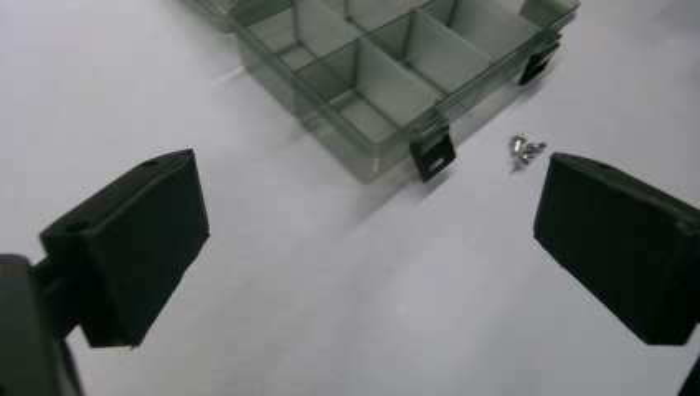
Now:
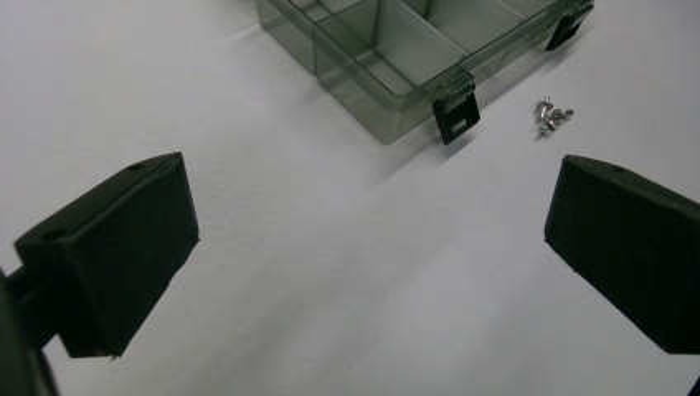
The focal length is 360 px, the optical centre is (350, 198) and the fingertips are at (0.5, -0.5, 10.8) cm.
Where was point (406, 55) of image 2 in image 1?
[385, 95]
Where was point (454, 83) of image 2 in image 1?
[430, 126]
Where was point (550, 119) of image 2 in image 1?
[523, 153]
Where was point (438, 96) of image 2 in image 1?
[414, 139]
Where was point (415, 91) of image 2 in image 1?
[391, 137]
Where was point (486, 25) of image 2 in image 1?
[459, 65]
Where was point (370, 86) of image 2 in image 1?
[348, 132]
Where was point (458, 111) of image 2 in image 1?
[434, 150]
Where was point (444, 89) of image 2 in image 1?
[420, 133]
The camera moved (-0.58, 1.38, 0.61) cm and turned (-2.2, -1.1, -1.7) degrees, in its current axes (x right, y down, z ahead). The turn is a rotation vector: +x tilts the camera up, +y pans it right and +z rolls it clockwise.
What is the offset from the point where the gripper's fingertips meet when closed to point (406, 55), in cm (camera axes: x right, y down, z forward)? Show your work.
Match in image 1: (385, 95)
Lens distortion: small
With the camera's turn undone = (385, 95) rotated by (2.2, 1.1, 1.7) degrees = (396, 81)
Disparity in y = 81 - 55 = 26 px
Pixels from centre = 81 - 198 = -117 px
Depth = (focal length * move down - pixels from centre * move ahead) / disparity = (360 * 1.38 - (-117) * 0.61) / 26 = (496.8 - (-71.37)) / 26 = 568.17 / 26 = 21.9 cm
Right of the camera = (x - centre x) * depth / focal length = (406 - 350) * 21.9 / 360 = 3.4 cm
Down from the camera = (y - centre y) * depth / focal length = (55 - 198) * 21.9 / 360 = -8.7 cm
From the fingertips = (right, down, depth) - fingertips = (3.4, -8.7, 21.9) - (0.5, -0.5, 10.8) = (2.9, -8.2, 11.1) cm
Between the fingers? no
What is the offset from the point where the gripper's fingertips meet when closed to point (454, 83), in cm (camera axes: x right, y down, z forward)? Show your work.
Match in image 1: (430, 126)
Lens distortion: small
With the camera's turn undone = (430, 126) rotated by (2.2, 1.1, 1.7) degrees = (440, 114)
Disparity in y = 114 - 83 = 31 px
Pixels from centre = 114 - 198 = -84 px
Depth = (focal length * move down - pixels from centre * move ahead) / disparity = (360 * 1.38 - (-84) * 0.61) / 31 = (496.8 - (-51.24)) / 31 = 548.04 / 31 = 17.7 cm
Right of the camera = (x - centre x) * depth / focal length = (454 - 350) * 17.7 / 360 = 5.1 cm
Down from the camera = (y - centre y) * depth / focal length = (83 - 198) * 17.7 / 360 = -5.7 cm
From the fingertips = (right, down, depth) - fingertips = (5.1, -5.7, 17.7) - (0.5, -0.5, 10.8) = (4.6, -5.2, 6.9) cm
Between the fingers? no
